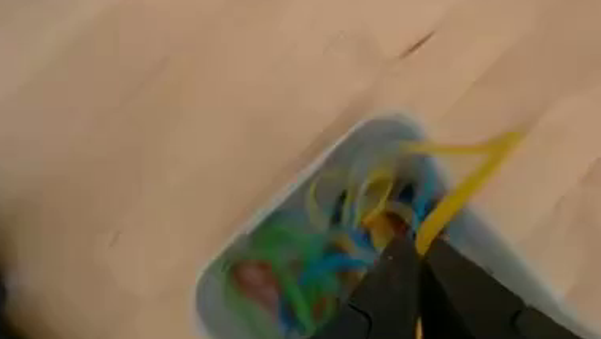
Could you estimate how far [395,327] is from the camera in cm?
6.5

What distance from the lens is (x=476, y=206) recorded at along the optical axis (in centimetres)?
32.0

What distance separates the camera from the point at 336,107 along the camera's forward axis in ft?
1.041

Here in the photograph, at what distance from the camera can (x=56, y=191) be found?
12.24 inches

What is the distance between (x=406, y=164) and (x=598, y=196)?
138 millimetres

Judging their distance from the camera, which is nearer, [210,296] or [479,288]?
[479,288]

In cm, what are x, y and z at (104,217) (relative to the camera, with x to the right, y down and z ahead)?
(-11.3, 2.8, 31.2)

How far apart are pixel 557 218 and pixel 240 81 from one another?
221 millimetres

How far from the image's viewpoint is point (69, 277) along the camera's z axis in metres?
0.311

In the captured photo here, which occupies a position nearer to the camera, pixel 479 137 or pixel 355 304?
pixel 355 304

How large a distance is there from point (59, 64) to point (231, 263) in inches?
5.99

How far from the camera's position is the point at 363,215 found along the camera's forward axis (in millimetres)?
288

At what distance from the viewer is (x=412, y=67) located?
31.9 centimetres

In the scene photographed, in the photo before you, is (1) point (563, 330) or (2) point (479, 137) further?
(2) point (479, 137)

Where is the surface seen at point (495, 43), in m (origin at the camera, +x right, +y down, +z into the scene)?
(0.126, -0.081, 0.321)

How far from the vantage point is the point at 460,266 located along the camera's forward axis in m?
0.086

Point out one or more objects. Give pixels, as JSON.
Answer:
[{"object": "yellow rubber band", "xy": [465, 177]}]

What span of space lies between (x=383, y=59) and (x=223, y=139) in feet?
0.361
